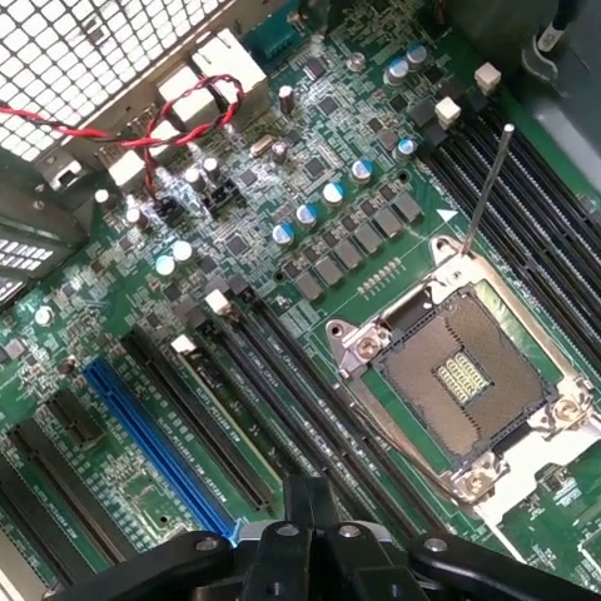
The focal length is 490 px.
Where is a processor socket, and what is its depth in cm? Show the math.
Pixel: (465, 381)
Opposite edges: (389, 443), (538, 322)
Span in pixels = √((538 − 389)² + (443 − 322)²) = 192 px
Actual span ≈ 7.9 cm
Depth = focal length × actual span / span in pixels = 490 × 7.9 / 192 = 20.2 cm
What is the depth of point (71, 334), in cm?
21.1
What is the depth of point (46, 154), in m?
0.18
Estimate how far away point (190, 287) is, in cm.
20.9
